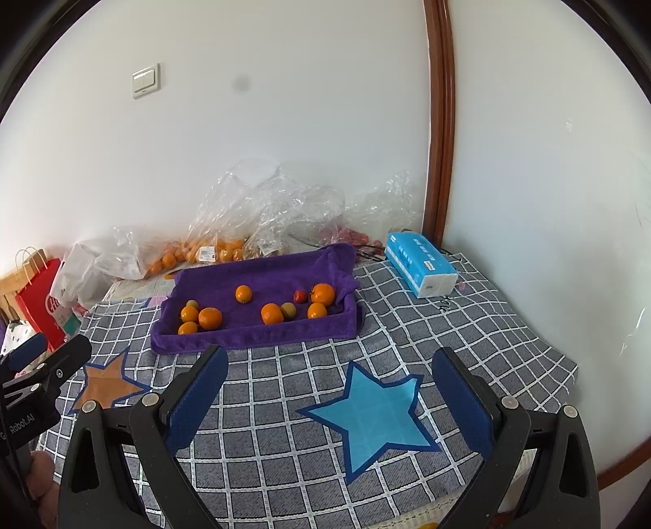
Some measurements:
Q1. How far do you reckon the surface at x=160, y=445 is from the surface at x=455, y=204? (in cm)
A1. 75.7 cm

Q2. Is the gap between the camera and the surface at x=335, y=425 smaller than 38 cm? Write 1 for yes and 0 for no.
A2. 1

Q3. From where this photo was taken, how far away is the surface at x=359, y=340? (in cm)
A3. 37.5 cm

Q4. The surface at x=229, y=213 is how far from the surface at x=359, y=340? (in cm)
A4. 42.6 cm

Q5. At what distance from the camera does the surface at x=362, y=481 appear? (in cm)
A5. 20.1 cm

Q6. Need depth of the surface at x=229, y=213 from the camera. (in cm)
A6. 56.1 cm

